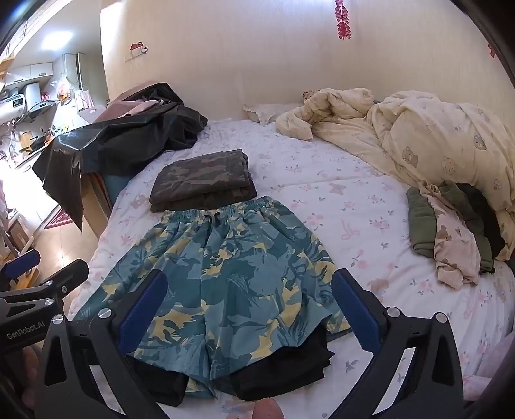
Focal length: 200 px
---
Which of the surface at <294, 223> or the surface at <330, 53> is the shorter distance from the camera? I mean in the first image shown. the surface at <294, 223>
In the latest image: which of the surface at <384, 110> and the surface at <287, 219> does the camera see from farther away the surface at <384, 110>
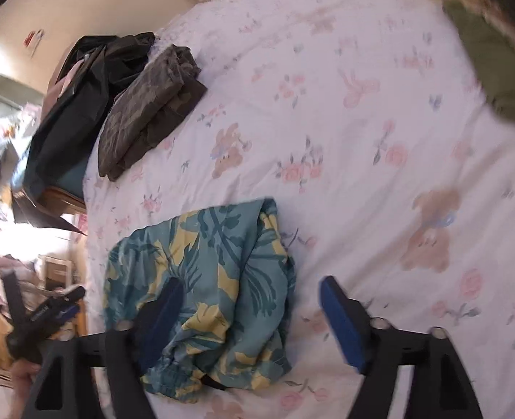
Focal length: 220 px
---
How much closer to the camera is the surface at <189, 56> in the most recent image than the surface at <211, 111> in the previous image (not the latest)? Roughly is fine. 125 cm
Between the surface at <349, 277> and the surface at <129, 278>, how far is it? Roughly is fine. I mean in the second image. 26 cm
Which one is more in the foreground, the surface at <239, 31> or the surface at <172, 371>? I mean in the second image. the surface at <172, 371>
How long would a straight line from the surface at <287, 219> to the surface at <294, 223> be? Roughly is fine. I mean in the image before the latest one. 2 cm
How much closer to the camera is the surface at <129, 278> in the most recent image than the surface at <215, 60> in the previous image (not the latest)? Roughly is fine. 113 cm
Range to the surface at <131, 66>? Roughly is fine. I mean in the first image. 123 cm
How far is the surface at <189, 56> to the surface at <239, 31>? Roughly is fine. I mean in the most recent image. 14 cm
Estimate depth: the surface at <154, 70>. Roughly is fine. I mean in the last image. 39 cm
